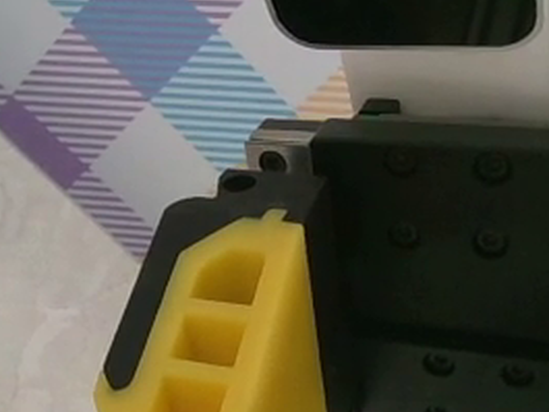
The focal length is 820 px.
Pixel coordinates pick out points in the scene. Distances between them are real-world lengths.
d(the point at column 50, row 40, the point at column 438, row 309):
61.3 cm
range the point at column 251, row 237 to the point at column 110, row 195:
63.9 cm
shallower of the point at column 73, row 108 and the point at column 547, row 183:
the point at column 547, row 183
